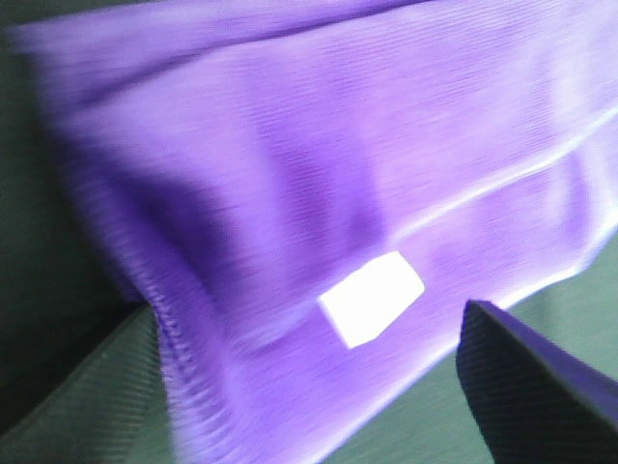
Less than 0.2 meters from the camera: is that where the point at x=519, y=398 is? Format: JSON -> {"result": true}
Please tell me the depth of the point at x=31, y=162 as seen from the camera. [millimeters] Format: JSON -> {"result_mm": 96}
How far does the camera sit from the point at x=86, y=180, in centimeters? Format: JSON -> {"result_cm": 10.2}
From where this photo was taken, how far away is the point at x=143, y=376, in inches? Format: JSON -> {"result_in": 4.3}
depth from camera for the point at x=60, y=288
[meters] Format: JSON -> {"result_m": 0.103}
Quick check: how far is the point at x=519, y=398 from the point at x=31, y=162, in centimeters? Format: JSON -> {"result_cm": 10.7}
